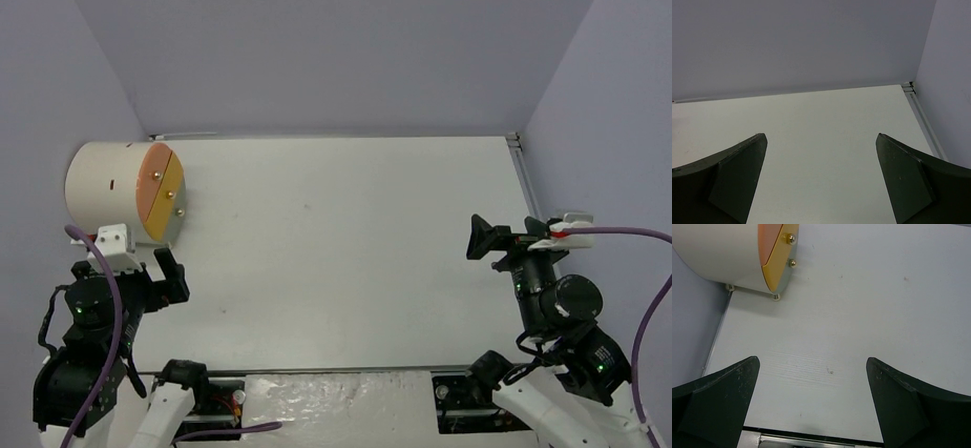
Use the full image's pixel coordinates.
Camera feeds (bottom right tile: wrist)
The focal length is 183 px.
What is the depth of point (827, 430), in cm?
39.3
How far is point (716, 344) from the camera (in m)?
0.439
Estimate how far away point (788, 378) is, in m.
0.421
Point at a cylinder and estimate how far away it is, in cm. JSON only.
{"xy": [728, 256], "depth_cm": 29.6}
